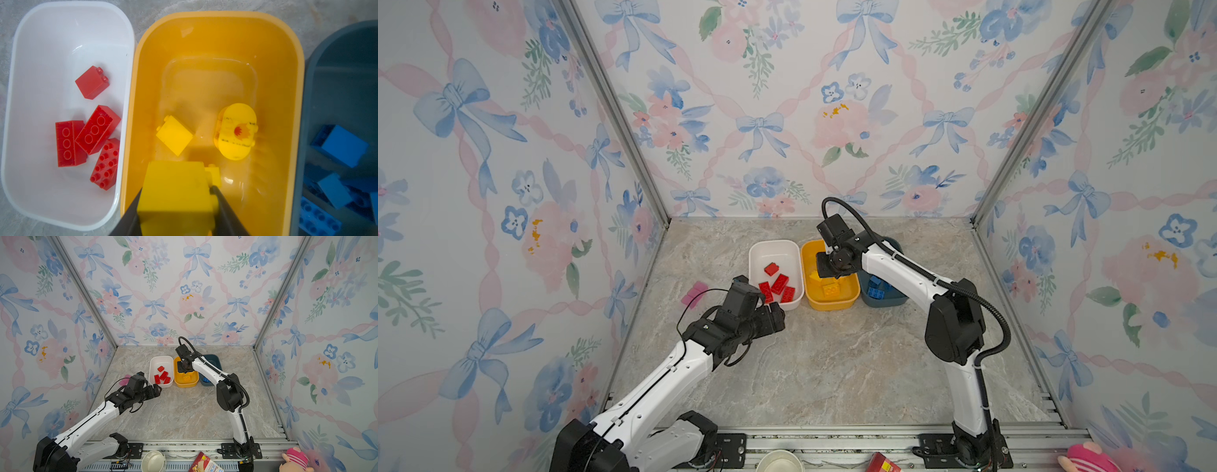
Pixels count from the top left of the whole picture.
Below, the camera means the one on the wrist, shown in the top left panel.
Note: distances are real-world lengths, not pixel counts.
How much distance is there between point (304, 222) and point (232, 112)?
14.6cm

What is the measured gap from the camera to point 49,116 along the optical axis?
210mm

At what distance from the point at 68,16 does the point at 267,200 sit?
1.037 feet

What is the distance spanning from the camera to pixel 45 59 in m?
0.194

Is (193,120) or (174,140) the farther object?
(193,120)

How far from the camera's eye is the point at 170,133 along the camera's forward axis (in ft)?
0.546

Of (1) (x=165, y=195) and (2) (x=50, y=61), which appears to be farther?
(2) (x=50, y=61)

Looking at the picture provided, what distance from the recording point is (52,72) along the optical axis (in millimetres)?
207

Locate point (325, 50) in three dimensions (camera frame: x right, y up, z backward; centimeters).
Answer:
(12.7, 5.5, -11.5)

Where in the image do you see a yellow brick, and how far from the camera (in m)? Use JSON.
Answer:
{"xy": [175, 208], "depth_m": 0.066}

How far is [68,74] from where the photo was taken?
22.3 centimetres

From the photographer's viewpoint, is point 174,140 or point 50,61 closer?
point 174,140

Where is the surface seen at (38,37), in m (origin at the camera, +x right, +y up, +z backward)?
(-0.192, 0.104, -0.181)

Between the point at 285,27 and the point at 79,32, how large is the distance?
0.260 metres

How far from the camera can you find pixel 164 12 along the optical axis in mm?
206

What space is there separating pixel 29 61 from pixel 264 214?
343mm

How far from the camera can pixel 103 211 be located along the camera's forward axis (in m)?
0.159

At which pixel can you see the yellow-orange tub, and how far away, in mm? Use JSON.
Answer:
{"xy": [221, 15], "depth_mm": 129}

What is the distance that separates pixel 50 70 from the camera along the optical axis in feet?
0.667
